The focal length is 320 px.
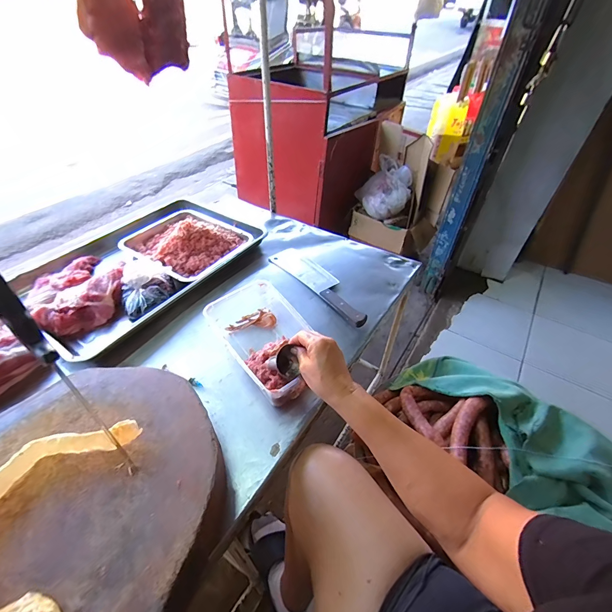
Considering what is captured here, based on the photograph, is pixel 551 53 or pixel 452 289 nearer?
pixel 551 53

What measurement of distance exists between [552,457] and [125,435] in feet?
2.314

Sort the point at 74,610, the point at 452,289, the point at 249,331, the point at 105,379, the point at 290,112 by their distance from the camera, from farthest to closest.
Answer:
the point at 452,289 → the point at 290,112 → the point at 249,331 → the point at 105,379 → the point at 74,610

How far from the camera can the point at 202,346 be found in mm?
684

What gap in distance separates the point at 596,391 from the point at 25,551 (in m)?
1.834

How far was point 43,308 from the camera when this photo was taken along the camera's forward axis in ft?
2.165

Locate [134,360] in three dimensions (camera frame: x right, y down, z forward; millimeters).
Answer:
(-353, 112, 662)

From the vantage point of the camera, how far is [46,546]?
0.358 m

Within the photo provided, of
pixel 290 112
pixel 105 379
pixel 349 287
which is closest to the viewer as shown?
pixel 105 379

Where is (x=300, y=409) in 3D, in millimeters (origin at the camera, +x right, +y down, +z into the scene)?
(-10, 189, 589)

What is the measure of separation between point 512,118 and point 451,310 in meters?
0.892

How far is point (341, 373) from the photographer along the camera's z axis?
0.477 metres

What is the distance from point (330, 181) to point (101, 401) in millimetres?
1526

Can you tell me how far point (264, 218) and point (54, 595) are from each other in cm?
95.9

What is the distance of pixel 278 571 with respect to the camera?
71.8cm

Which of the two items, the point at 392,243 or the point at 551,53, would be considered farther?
the point at 392,243

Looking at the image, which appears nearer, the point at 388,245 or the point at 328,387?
the point at 328,387

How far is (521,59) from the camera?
1051 millimetres

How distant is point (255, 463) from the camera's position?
51.9 centimetres

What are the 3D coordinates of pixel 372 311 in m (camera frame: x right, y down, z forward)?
(0.155, 0.014, 0.751)

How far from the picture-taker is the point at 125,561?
0.349m

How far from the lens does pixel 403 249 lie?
1.779 metres

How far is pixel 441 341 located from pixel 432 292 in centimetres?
35.9
